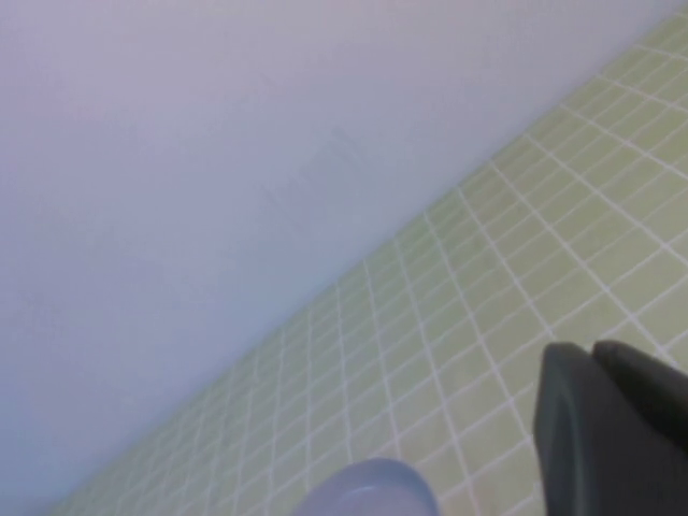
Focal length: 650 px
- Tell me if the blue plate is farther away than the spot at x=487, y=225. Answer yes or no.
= No
